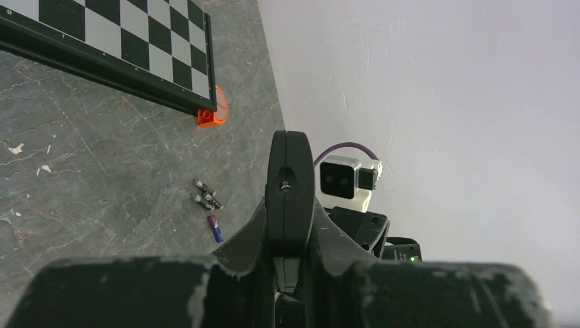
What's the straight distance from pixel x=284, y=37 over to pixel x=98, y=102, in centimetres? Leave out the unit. 58.0
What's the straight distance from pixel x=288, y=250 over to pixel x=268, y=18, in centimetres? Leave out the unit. 81.8
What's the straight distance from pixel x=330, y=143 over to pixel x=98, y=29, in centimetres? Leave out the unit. 60.3
